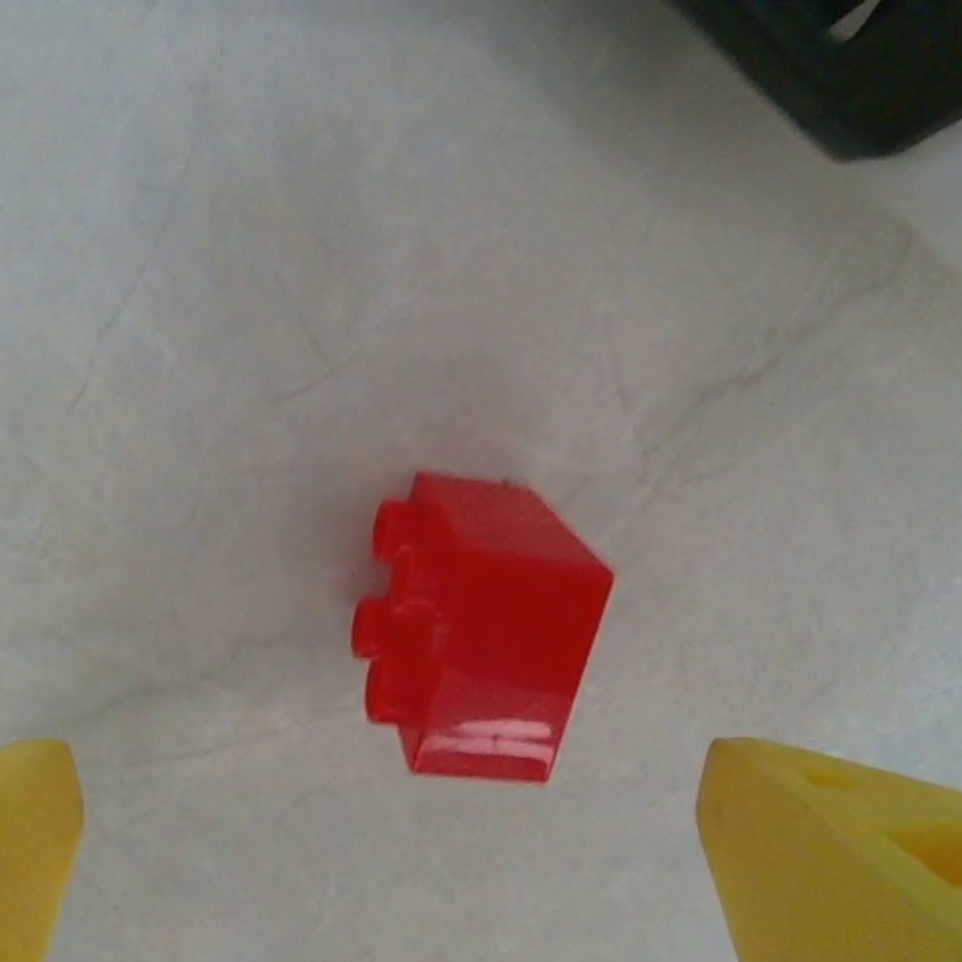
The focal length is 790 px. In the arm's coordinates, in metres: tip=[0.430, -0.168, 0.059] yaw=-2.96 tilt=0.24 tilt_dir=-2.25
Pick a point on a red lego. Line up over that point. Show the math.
Red lego: at (477, 640)
Spot straight below the gripper: (373, 725)
Offset right in the image: about 0.012 m
Offset up in the image: about 0.014 m
Image right, in the arm's axes = (cos(yaw), sin(yaw)) = (cos(-2.96), sin(-2.96)) = (-0.984, -0.181)
Image up, in the arm's axes = (-sin(yaw), cos(yaw)) = (0.181, -0.984)
Move = offset right * image right + offset up * image up = 0.012 * (-0.984, -0.181) + 0.014 * (0.181, -0.984) = (-0.009, -0.016) m
New position = tip + move = (0.430, -0.168) + (-0.009, -0.016) = (0.421, -0.184) m
Distance to move = sqrt((-0.009)^2 + (-0.016)^2) = 0.018 m
Lined up already (within 0.02 m)? 0.018 < 0.02, so yes
